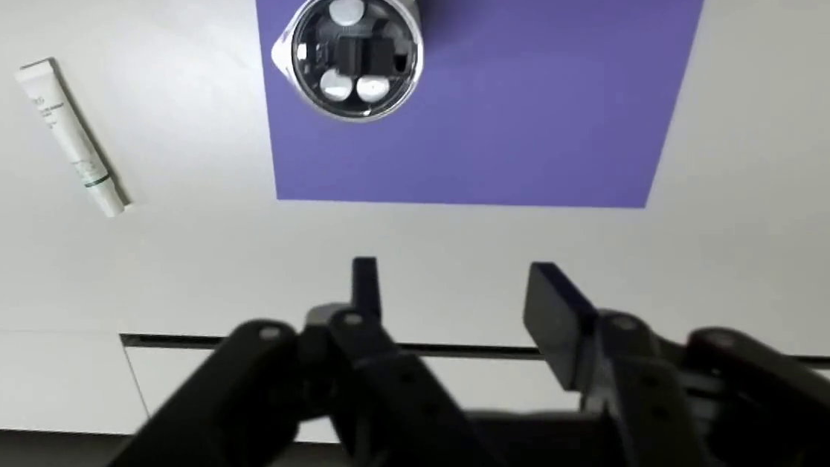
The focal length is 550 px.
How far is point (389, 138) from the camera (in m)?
0.465
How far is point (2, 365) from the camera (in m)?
0.656
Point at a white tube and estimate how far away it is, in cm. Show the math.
Position in the image: (38, 79)
Edges: (32, 65), (109, 216)
Size in pixels = √((109 − 32)² + (216 − 65)²) = 169 px
Actual size ≈ 14.1 cm
Distance = focal length × actual size / size in pixels = 550 × 14.1 / 169 = 45.9 cm
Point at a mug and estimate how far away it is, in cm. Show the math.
Position in the image: (349, 45)
Edges: (290, 23), (423, 46)
Size in pixels = √((423 − 290)² + (46 − 23)²) = 135 px
Actual size ≈ 8.1 cm
Distance = focal length × actual size / size in pixels = 550 × 8.1 / 135 = 33.0 cm
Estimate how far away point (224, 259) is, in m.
0.549
